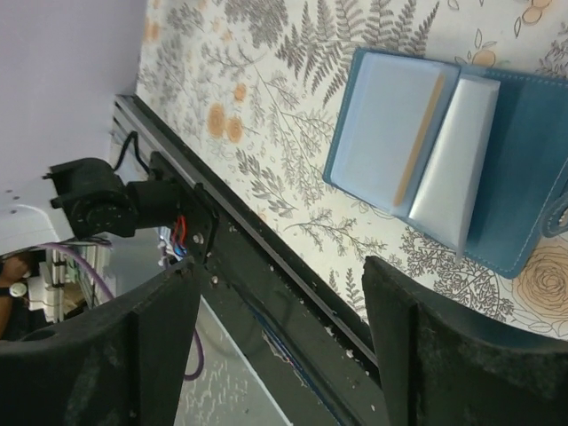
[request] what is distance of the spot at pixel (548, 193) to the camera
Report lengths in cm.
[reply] 19.2 cm, roughly.
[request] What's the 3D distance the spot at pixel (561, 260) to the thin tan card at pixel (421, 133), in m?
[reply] 0.102 m or so.
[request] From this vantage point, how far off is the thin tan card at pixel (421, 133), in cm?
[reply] Its depth is about 23.5 cm.
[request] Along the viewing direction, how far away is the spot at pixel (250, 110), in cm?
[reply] 39.0 cm.
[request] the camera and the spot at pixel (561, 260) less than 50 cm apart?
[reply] Yes.
